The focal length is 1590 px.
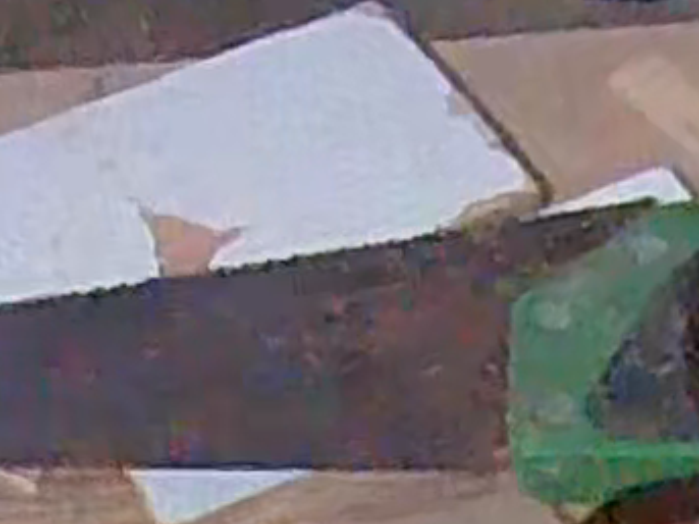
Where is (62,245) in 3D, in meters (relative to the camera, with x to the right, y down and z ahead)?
(-0.096, -0.006, 0.531)

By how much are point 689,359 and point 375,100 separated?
0.163m

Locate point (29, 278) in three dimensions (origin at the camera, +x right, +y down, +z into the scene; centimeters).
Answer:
(-10.7, 0.5, 52.7)

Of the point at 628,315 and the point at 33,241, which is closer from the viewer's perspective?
the point at 628,315

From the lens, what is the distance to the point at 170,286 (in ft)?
1.673

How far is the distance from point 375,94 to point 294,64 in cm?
3.5

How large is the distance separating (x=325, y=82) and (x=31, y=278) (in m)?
0.130

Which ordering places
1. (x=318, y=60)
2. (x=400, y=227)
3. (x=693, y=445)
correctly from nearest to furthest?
(x=693, y=445), (x=400, y=227), (x=318, y=60)

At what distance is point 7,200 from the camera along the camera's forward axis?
0.540 meters

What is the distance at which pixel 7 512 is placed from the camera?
48.6 cm

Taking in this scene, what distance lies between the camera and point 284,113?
0.563 m

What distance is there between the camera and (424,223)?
1.729 ft

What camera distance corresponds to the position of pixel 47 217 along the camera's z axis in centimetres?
53.8

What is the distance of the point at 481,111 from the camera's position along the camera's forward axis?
1.888 feet

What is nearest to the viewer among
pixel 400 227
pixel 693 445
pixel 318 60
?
pixel 693 445

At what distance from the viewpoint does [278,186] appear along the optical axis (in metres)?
0.540

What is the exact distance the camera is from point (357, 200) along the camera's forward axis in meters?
0.533

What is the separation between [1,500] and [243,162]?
0.470 feet

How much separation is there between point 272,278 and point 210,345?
34 millimetres

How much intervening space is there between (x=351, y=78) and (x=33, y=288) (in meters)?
0.141

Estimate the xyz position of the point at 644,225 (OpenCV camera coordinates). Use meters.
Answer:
(0.094, -0.011, 0.512)

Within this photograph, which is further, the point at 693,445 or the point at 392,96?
the point at 392,96

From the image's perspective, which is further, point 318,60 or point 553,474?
point 318,60
